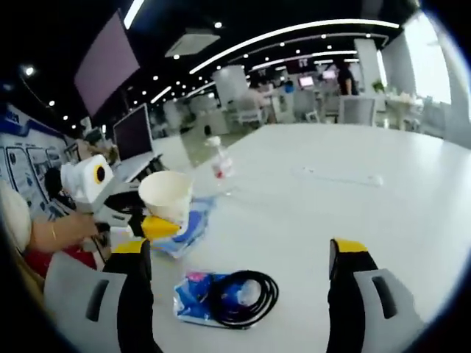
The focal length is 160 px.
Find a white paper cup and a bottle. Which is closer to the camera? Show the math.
White paper cup: at (164, 190), depth ≈ 19.9 cm
Bottle: at (221, 163), depth ≈ 41.1 cm
Depths: 19.9 < 41.1
Answer: white paper cup
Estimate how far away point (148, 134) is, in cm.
57.8
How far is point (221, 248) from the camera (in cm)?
29.7
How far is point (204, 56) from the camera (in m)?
3.51
